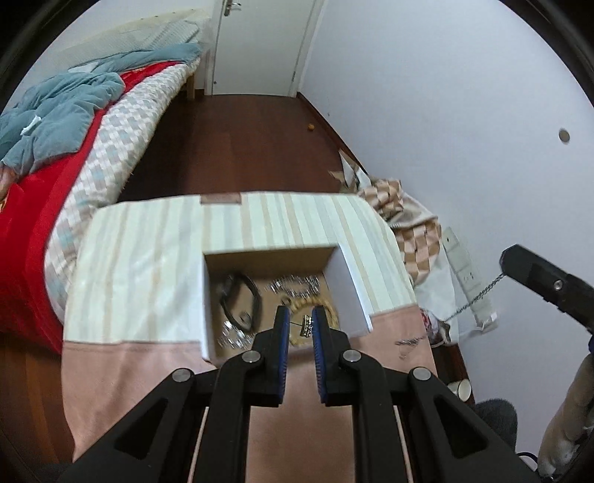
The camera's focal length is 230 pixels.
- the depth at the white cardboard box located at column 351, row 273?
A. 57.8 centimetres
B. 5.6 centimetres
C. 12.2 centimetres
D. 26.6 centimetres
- D. 26.6 centimetres
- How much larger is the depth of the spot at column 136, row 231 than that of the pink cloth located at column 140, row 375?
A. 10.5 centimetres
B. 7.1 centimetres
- A. 10.5 centimetres
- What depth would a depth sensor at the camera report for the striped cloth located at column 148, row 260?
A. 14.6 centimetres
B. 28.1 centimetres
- B. 28.1 centimetres
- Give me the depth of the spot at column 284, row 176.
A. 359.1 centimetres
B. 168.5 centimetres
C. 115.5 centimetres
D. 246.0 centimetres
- C. 115.5 centimetres
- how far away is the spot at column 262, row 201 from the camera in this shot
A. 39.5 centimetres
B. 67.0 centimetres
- A. 39.5 centimetres
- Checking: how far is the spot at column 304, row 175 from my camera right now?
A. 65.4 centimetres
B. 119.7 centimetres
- B. 119.7 centimetres
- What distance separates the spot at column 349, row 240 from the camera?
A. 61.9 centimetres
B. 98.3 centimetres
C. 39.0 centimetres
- C. 39.0 centimetres
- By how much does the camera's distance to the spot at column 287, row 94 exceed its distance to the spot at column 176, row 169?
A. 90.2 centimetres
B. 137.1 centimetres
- A. 90.2 centimetres
